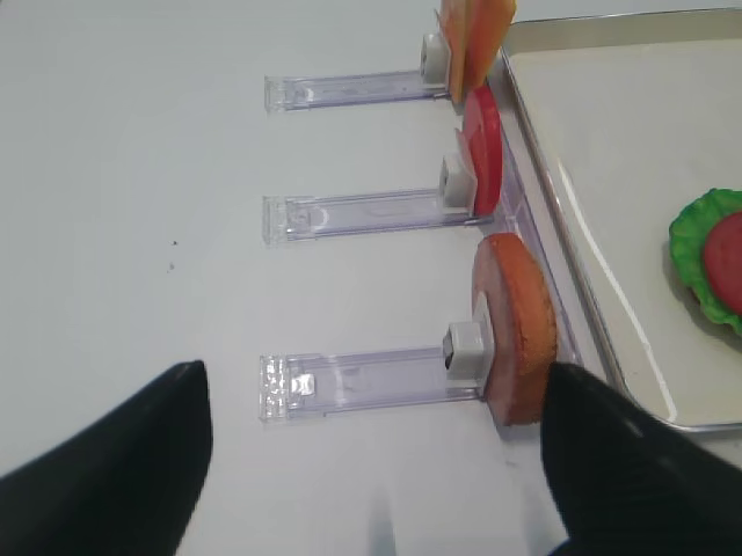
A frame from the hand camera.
How deep is the red tomato slice located at (x=722, y=249) relative to the fingertips, in the gripper's pointing direction? No need to be exact. Tell me briefly. Answer: About 20 cm, forward only.
How far to the left or right of where the gripper is pointing is the red tomato slice located at (x=722, y=249)? No need to be exact. Tell me briefly. Answer: 20 cm right, roughly.
